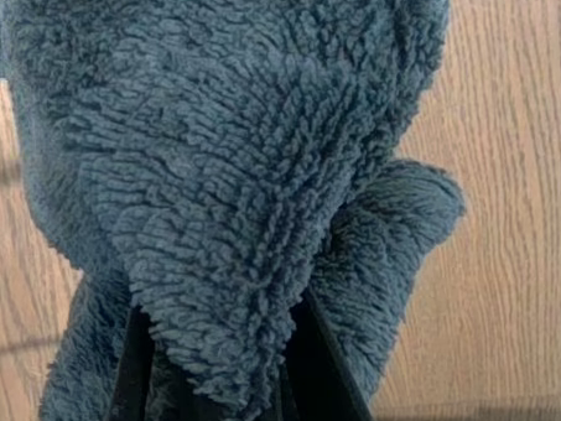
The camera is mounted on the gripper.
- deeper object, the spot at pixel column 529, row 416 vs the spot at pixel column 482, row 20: The spot at pixel column 529, row 416
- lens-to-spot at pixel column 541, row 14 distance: 18.9 in
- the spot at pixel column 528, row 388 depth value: 21.9 in
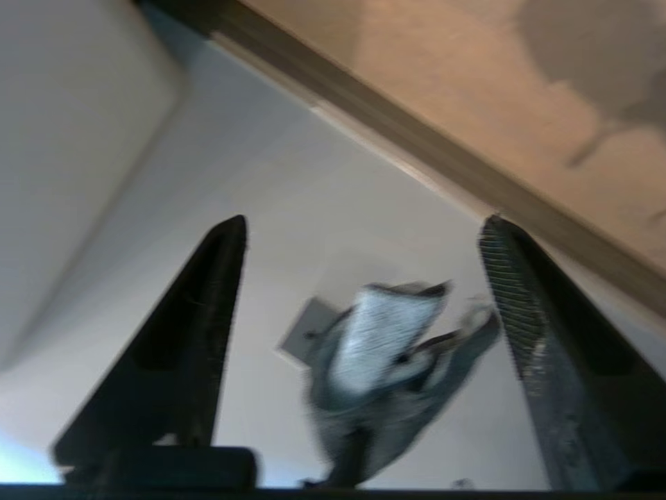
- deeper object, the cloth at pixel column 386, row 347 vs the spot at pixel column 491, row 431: The spot at pixel column 491, row 431
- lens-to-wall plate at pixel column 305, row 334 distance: 25.3 in
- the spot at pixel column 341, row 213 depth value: 25.7 in
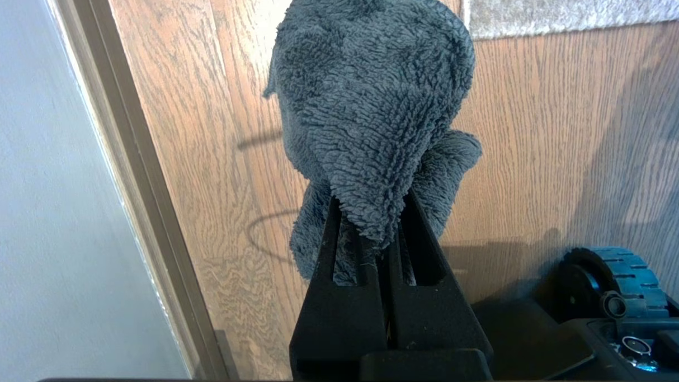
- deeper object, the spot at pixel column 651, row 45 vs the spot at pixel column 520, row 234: The spot at pixel column 520, row 234
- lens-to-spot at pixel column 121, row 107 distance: 16.7 in
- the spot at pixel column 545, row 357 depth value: 14.3 in
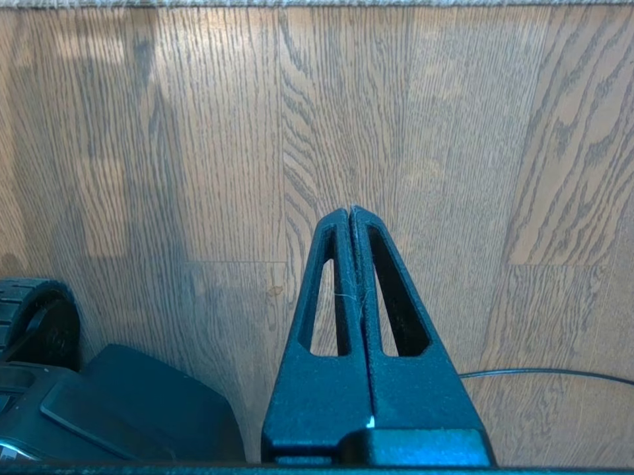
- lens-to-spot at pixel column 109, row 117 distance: 17.5 in
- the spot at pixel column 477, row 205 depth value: 18.4 in
